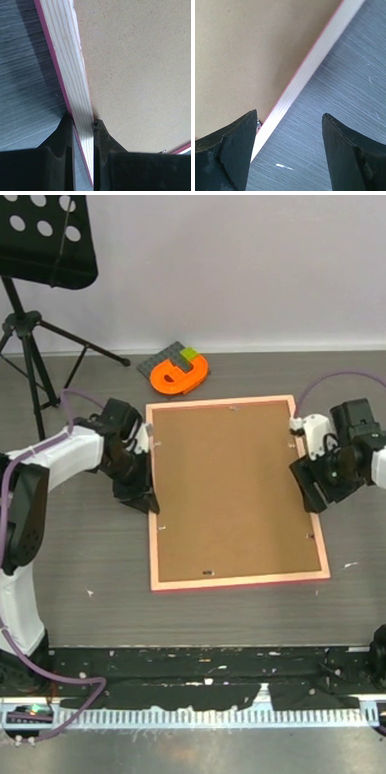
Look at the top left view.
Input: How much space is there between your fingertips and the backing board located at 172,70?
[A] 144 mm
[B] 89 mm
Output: [B]
